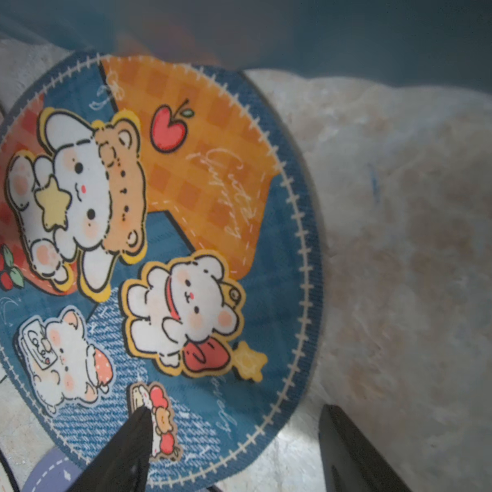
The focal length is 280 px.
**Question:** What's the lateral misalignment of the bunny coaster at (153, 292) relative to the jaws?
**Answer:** 37 millimeters to the left, more or less.

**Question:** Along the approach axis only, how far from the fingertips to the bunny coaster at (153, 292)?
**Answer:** About 38 millimeters, forward only.

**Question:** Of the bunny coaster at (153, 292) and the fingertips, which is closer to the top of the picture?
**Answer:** The bunny coaster at (153, 292) is nearer the top of the picture than the fingertips.

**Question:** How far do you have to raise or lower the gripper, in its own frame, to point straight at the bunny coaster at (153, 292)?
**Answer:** Move 22 millimeters up.

